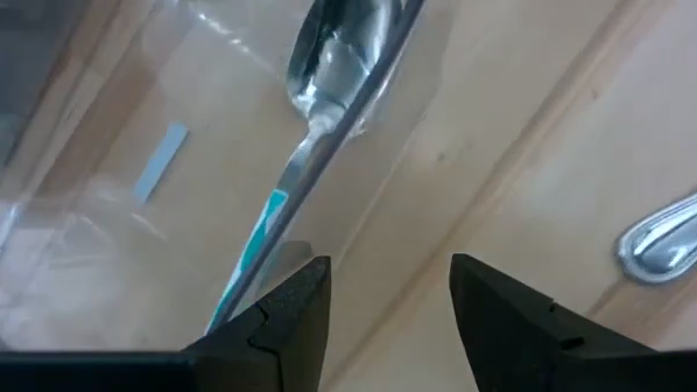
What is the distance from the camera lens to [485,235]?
137 millimetres

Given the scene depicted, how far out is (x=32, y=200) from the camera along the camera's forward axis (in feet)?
0.592

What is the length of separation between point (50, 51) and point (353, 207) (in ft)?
0.525

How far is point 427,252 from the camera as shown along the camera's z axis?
142 mm

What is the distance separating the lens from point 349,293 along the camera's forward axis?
14.7 centimetres

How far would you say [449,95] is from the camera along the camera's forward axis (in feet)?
0.466

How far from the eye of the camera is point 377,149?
0.474 feet

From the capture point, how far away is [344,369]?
14.6 centimetres

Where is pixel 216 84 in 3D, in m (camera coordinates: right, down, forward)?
(-0.056, -0.047, 0.161)

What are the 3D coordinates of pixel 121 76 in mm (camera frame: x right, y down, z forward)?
(-102, -54, 172)

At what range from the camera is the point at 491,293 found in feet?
0.257

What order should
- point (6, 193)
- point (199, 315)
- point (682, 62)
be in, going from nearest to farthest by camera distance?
point (682, 62) → point (199, 315) → point (6, 193)

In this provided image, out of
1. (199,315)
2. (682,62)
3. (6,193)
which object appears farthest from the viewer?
(6,193)

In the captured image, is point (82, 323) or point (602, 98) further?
point (82, 323)

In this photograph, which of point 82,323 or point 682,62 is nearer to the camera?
point 682,62

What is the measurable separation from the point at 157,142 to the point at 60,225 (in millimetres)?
64

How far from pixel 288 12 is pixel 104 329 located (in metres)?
0.160

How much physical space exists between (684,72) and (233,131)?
0.545ft

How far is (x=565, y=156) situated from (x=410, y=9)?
8.0 centimetres

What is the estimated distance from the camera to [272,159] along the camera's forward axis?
15.4 centimetres

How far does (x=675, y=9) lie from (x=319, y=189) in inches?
5.47

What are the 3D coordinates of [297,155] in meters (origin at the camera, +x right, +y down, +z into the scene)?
(-0.020, -0.016, 0.148)

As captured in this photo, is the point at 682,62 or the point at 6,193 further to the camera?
the point at 6,193
